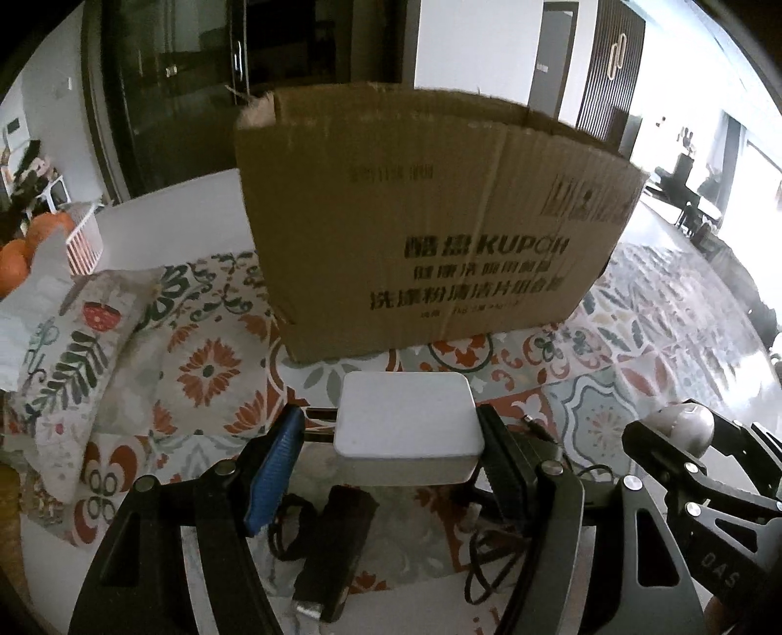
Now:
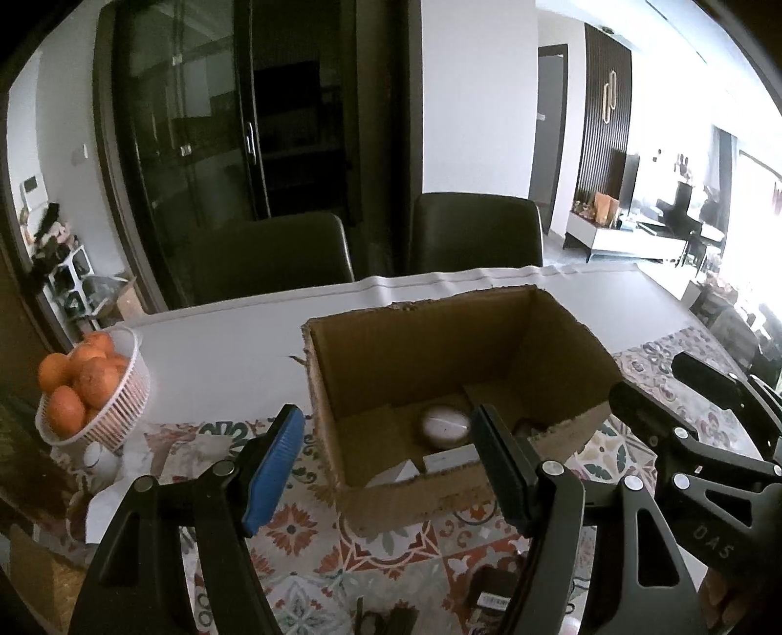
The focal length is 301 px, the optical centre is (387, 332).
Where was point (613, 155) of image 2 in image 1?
[615, 112]
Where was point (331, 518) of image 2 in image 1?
[261, 353]
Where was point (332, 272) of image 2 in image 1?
hidden
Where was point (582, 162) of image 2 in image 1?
[581, 113]
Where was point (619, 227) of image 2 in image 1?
hidden
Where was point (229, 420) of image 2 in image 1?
[171, 265]
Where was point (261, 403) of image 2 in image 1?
[208, 244]
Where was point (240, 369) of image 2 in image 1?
[195, 222]
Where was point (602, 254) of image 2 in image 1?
hidden
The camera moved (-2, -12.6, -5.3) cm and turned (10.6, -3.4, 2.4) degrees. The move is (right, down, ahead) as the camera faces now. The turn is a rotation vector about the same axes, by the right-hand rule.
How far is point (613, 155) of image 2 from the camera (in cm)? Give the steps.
Same point in image 1: (615, 112)
Lens distortion: too large to triangulate
Depth ≈ 183.6 cm
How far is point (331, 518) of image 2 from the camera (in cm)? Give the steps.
Same point in image 1: (261, 353)
Lens distortion: too large to triangulate
Depth ≈ 24.8 cm
